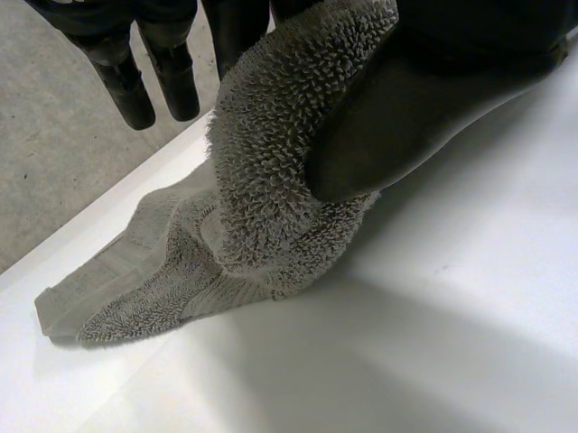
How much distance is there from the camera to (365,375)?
13.5 centimetres

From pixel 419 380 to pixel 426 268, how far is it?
0.051 metres

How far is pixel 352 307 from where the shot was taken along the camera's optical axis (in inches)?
6.36

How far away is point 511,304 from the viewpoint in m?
0.130

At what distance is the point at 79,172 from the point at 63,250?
222 mm

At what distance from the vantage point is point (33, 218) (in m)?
0.610

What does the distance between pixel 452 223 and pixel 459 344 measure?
6.4cm

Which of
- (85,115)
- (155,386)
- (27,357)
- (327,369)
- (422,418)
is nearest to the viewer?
(422,418)

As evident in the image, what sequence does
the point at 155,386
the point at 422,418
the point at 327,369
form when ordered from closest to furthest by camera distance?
the point at 422,418, the point at 327,369, the point at 155,386

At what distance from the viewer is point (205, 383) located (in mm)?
170

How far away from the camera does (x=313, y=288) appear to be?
0.600ft

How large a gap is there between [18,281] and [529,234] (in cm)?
55.2

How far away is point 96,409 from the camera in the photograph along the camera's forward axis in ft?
0.633

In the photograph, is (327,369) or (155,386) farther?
(155,386)

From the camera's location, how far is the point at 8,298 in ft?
1.368

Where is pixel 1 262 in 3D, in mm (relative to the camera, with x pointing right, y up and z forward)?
(-485, -72, 590)

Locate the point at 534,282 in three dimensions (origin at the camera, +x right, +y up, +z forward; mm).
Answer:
(93, -24, 133)

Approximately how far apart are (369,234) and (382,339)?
0.064 meters

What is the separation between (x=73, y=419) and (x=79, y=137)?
22.50 inches

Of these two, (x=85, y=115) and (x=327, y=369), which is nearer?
(x=327, y=369)

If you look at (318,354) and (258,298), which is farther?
(258,298)

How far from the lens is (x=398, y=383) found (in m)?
0.127

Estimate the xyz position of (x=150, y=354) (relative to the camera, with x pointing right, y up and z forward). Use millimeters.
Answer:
(-82, -80, 208)
